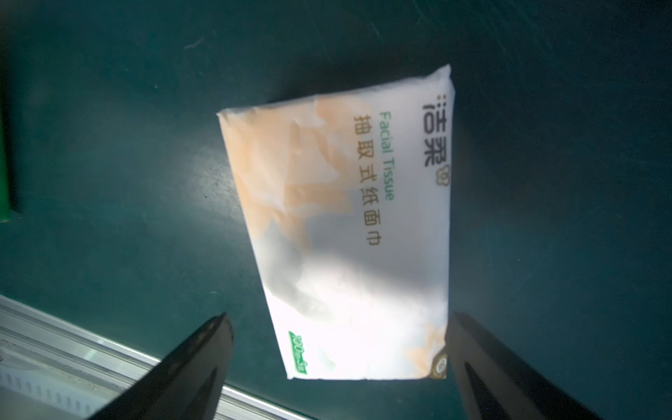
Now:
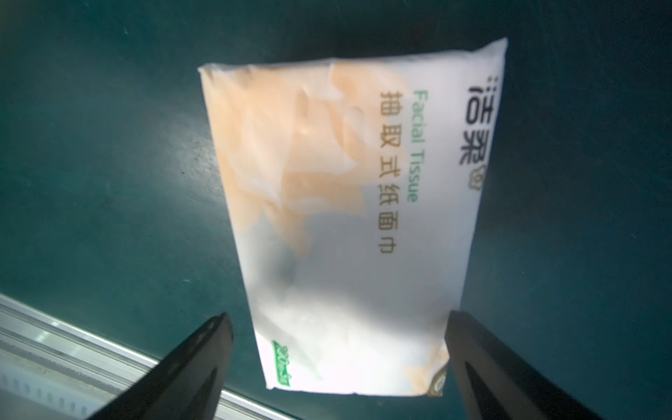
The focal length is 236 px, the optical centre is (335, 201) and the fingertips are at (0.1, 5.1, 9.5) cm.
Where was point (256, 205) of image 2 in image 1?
[266, 214]
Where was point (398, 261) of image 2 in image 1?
[385, 250]
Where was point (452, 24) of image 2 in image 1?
[420, 50]
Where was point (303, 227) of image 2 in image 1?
[305, 228]
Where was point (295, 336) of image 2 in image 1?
[307, 325]
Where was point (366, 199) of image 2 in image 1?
[351, 201]
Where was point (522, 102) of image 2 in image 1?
[491, 107]
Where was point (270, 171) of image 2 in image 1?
[275, 186]
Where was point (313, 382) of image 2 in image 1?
[326, 370]
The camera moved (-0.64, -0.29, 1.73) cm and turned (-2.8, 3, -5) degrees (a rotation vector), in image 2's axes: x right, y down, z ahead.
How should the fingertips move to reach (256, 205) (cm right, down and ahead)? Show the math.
Same point in image 1: (266, 214)
Lens distortion: small
Without the rotation = (266, 214) rotated by (2.8, -3, 5) degrees = (252, 196)
Shift in y = 196 - 205 = -9 px, too small to triangulate
Estimated depth ~ 8.1 cm
Right of the camera = (x - centre x) * depth / focal length = (256 - 335) * 8.1 / 236 = -2.7 cm
Down from the camera = (y - centre y) * depth / focal length = (205 - 201) * 8.1 / 236 = 0.1 cm
Offset = (right, down, depth) - fingertips = (-2.7, 0.1, 8.1) - (0.1, 5.1, 9.5) = (-2.8, -5.0, -1.4) cm
Between the fingers? no
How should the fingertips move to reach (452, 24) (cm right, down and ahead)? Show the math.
Same point in image 1: (420, 50)
Lens distortion: small
Without the rotation = (420, 50) rotated by (2.8, -3, 5) degrees = (422, 44)
Shift in x = 422 - 452 = -30 px
Pixels from centre = 422 - 335 = 87 px
Depth = (focal length * move right - pixels from centre * move ahead) / shift = (236 * (-0.64) - 87 * 1.73) / (-30) = (-151.04 - 150.51) / (-30) = -301.55 / (-30) = 10.1 cm
Right of the camera ~ 5.0 cm
Down from the camera ~ -7.1 cm
Offset = (right, down, depth) - fingertips = (5.0, -7.1, 10.1) - (0.1, 5.1, 9.5) = (4.9, -12.2, 0.6) cm
Between the fingers? no
